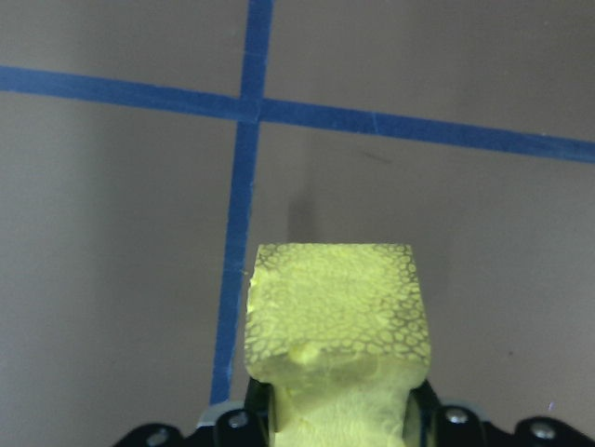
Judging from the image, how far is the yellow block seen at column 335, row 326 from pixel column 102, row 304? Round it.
About 13 cm.

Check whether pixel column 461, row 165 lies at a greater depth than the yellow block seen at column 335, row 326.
Yes.

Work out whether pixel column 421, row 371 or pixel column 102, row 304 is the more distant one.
Pixel column 102, row 304.

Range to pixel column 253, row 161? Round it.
About 19 cm.

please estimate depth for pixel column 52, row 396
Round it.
About 22 cm.

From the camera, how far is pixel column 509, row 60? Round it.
About 19 cm.

